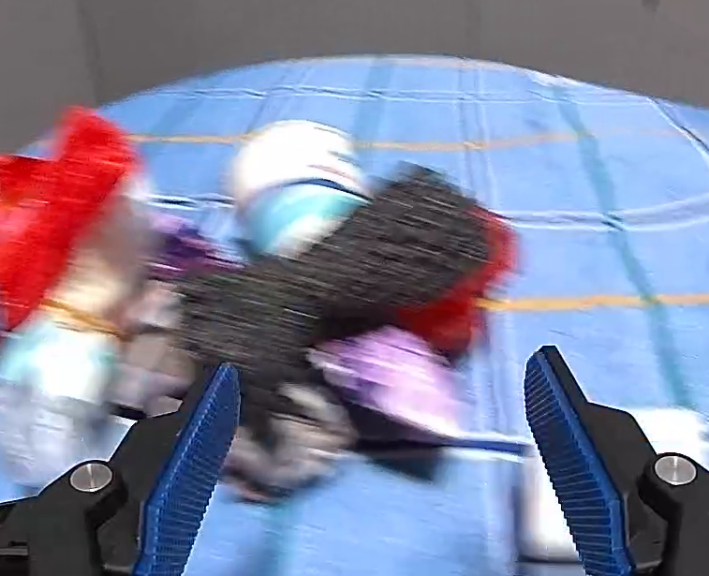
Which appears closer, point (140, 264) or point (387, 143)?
point (140, 264)

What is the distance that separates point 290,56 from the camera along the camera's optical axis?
4.860 feet

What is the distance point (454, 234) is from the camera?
19.7 cm

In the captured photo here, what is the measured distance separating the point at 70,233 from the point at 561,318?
216mm

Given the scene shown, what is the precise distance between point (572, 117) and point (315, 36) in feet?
3.91

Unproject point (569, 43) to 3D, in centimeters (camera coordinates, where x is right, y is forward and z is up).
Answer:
(51.6, 122.5, 57.4)

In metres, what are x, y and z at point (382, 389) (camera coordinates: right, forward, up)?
(0.009, 0.183, -0.032)

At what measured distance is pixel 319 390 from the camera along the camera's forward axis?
0.634 feet

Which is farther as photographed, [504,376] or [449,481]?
[504,376]

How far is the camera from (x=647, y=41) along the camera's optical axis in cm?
115.3

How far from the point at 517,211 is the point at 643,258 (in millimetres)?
80

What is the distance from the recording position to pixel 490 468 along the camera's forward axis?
196 millimetres

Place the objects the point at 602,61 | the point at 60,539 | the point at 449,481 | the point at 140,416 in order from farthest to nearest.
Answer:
the point at 602,61 > the point at 140,416 > the point at 449,481 > the point at 60,539

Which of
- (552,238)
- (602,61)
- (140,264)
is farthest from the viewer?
(602,61)

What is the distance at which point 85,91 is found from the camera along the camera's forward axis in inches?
66.96

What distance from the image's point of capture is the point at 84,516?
0.07 meters

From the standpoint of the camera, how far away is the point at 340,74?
0.48 metres

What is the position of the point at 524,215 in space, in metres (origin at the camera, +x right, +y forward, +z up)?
(0.096, 0.316, 0.040)

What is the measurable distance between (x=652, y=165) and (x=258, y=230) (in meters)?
0.25

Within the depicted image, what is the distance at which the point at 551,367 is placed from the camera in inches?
4.12

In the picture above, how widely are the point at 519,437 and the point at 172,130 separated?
0.34 meters

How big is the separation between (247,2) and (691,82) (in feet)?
3.88

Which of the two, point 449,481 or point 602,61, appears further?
point 602,61
